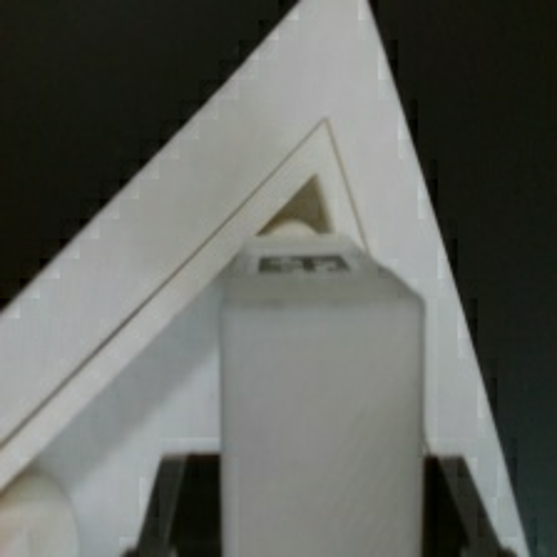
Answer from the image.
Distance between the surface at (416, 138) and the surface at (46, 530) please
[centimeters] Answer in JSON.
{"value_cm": 15.8}
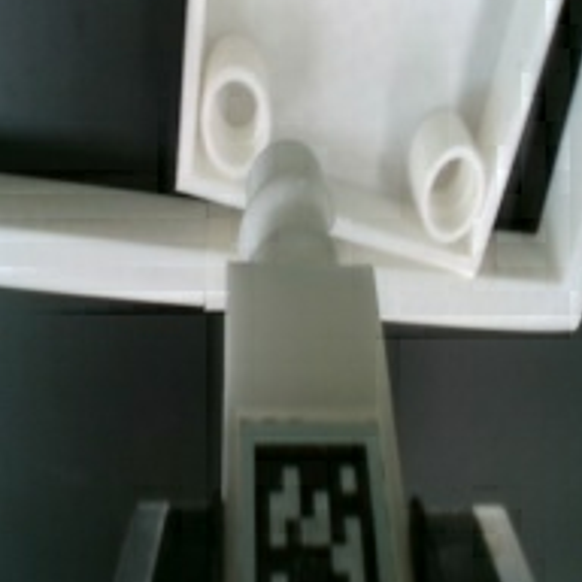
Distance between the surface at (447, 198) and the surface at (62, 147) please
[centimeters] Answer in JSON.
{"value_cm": 21.0}
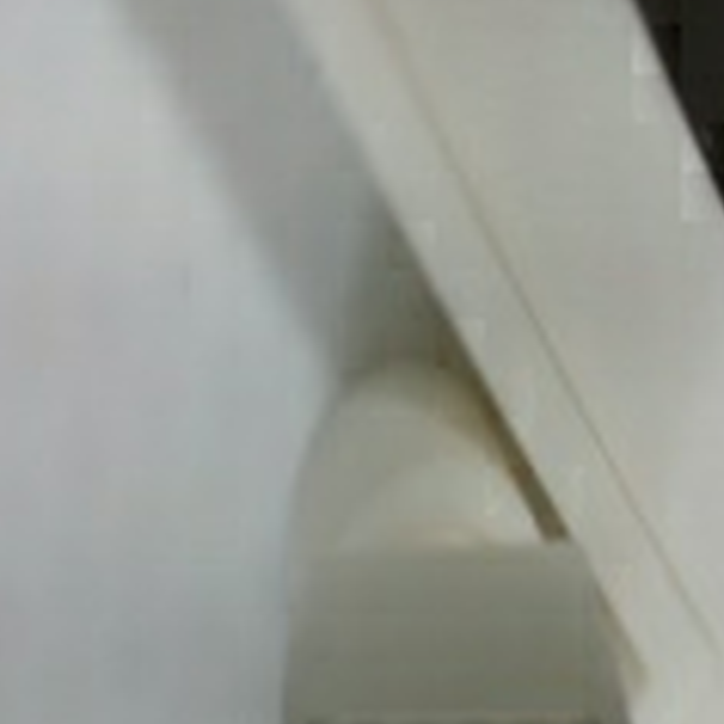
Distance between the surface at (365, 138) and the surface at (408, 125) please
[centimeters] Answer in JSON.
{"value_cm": 0.5}
